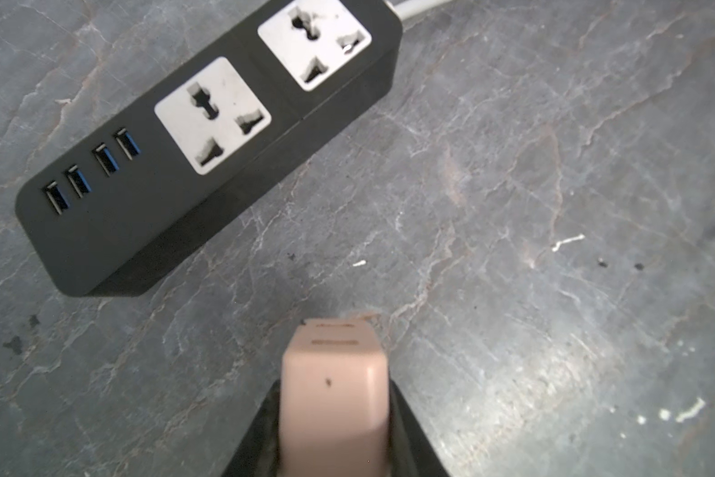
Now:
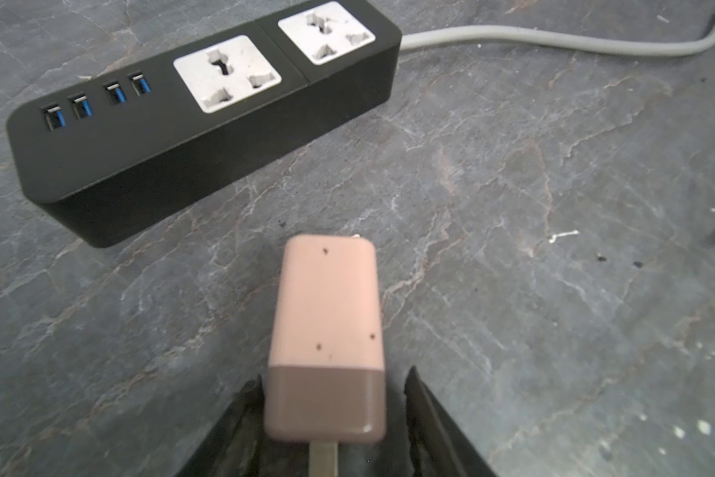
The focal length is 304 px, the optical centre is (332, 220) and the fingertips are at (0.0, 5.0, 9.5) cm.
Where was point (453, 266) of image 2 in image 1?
[455, 285]
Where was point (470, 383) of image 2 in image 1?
[464, 392]
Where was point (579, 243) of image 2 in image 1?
[582, 249]
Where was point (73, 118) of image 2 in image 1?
[74, 196]
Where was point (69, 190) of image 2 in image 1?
[93, 283]
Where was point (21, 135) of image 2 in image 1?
[33, 225]
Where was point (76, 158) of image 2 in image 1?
[90, 245]
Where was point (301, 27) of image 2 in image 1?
[285, 32]
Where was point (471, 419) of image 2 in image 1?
[464, 421]
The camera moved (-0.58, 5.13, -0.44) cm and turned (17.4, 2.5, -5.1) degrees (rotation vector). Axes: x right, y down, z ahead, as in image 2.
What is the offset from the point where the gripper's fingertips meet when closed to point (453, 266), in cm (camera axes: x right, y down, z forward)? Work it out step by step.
In image 1: (455, 285)
Lens distortion: small
Without the rotation = (455, 285) rotated by (-17.4, -2.5, 5.1) degrees = (443, 401)
Shift in y = 401 − 266 = 135 px
Pixels from centre = 401 − 220 = 181 px
Depth = (focal length × move down − pixels from centre × move ahead) ÷ shift = (304 × 5.13 − 181 × (-0.44)) ÷ 135 = (1559.52 − (-79.64)) ÷ 135 = 1639.16 ÷ 135 = 12.1 cm
Right of the camera = (x − centre x) × depth ÷ focal length = (453 − 332) × 12.1 ÷ 304 = 4.8 cm
Down from the camera = (y − centre y) × depth ÷ focal length = (266 − 220) × 12.1 ÷ 304 = 1.8 cm
Offset = (right, down, depth) − fingertips = (4.8, 1.8, 12.1) − (0.0, 5.0, 9.5) = (4.8, -3.2, 2.6) cm
If I closed now, would that point be between the fingertips? no
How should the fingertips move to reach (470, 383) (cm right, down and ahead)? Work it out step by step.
In image 1: (464, 392)
Lens distortion: small
Without the rotation = (464, 392) rotated by (-17.4, -2.5, 5.1) degrees = (458, 554)
Shift in y = 554 − 383 = 171 px
Pixels from centre = 554 − 220 = 334 px
Depth = (focal length × move down − pixels from centre × move ahead) ÷ shift = (304 × 5.13 − 334 × (-0.44)) ÷ 171 = (1559.52 − (-146.96)) ÷ 171 = 1706.48 ÷ 171 = 10.0 cm
Right of the camera ≈ 4.5 cm
Down from the camera ≈ 5.0 cm
Offset = (right, down, depth) − fingertips = (4.5, 5.0, 10.0) − (0.0, 5.0, 9.5) = (4.5, 0.0, 0.5) cm
If I closed now, would that point be between the fingertips? maybe
